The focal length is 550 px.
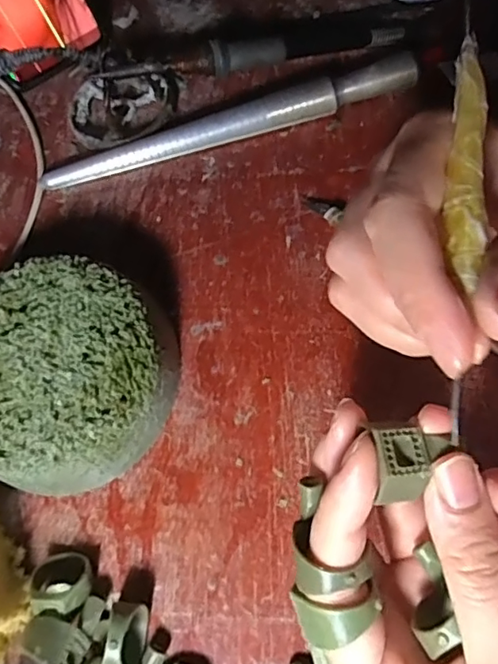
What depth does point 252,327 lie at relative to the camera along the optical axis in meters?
0.300

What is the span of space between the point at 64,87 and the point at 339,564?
1.116 feet

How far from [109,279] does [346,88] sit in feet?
0.617

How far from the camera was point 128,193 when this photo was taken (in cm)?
33.3

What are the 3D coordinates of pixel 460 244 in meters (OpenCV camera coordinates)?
(0.060, -0.026, 0.151)

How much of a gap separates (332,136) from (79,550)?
264mm

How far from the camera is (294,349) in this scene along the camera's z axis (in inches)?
11.60

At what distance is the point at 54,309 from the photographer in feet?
0.870

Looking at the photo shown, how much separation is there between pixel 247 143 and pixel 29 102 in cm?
15.6

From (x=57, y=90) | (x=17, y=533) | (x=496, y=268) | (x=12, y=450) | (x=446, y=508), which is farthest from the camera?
(x=57, y=90)

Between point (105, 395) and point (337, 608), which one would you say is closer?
point (337, 608)

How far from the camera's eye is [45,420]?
25.2 centimetres

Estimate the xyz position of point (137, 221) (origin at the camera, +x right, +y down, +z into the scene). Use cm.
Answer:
(-6.6, -6.8, 32.4)

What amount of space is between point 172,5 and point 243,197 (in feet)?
0.588

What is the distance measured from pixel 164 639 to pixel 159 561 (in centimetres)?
2.9

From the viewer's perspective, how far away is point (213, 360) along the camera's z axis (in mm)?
296

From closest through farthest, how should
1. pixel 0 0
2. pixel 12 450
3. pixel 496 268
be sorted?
pixel 496 268 → pixel 12 450 → pixel 0 0

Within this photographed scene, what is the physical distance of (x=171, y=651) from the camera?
0.848 feet

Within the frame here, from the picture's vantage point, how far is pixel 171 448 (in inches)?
11.22

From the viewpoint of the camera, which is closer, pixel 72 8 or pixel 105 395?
pixel 105 395

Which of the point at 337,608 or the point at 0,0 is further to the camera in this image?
the point at 0,0

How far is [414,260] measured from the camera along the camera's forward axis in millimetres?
149

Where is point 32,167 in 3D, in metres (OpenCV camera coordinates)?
(-0.138, -0.108, 0.345)
